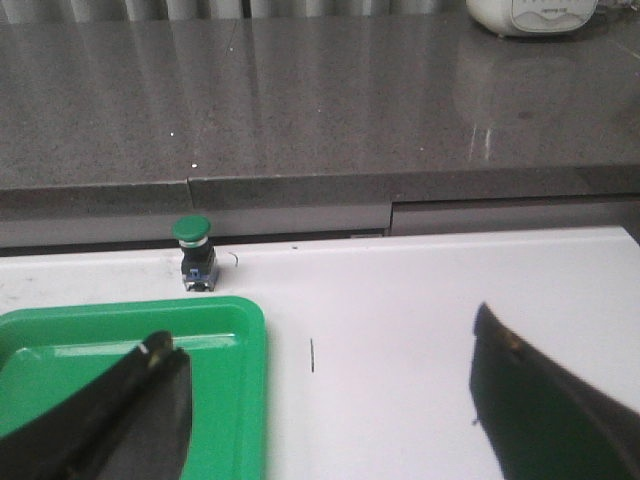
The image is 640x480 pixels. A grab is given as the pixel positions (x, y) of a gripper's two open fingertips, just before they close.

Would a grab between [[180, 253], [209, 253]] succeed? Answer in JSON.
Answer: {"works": false, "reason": "too_narrow"}

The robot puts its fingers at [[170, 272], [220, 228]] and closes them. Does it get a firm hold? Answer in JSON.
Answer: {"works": true}

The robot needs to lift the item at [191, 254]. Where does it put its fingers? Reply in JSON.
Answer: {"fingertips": [[168, 249], [223, 249]]}

